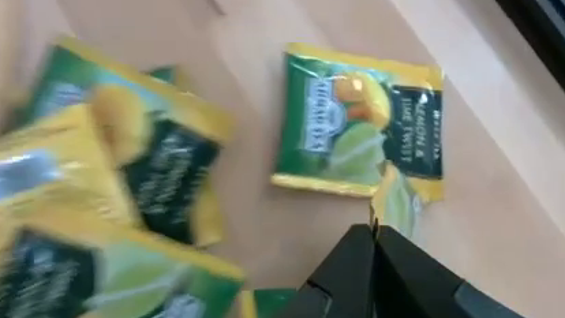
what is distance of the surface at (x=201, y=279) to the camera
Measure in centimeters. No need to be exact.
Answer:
Approximately 17 cm.
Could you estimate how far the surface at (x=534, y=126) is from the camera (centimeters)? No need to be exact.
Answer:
Estimated at 21 cm.
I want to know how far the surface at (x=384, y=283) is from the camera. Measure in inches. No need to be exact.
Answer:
3 in or so.
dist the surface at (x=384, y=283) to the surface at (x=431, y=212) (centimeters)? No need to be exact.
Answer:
Roughly 11 cm in a straight line.
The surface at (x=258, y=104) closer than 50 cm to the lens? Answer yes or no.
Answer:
yes
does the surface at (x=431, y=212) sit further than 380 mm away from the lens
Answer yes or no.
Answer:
no
